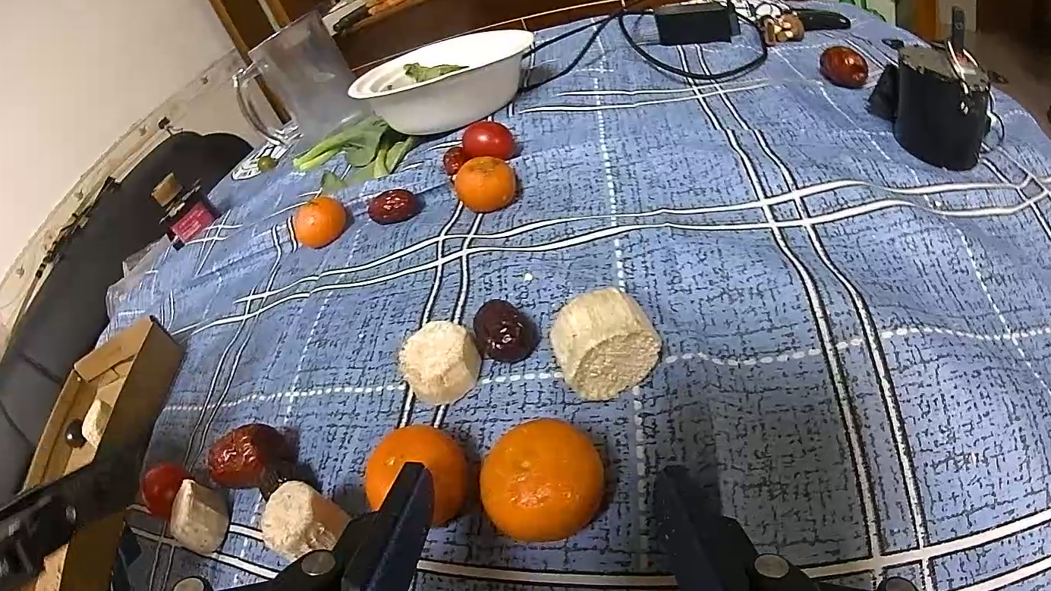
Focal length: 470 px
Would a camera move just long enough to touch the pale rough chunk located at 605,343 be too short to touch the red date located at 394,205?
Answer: yes
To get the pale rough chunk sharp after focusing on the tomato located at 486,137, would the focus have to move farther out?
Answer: no
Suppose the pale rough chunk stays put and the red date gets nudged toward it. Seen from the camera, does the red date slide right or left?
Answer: right
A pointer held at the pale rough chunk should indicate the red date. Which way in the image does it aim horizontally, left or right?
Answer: left
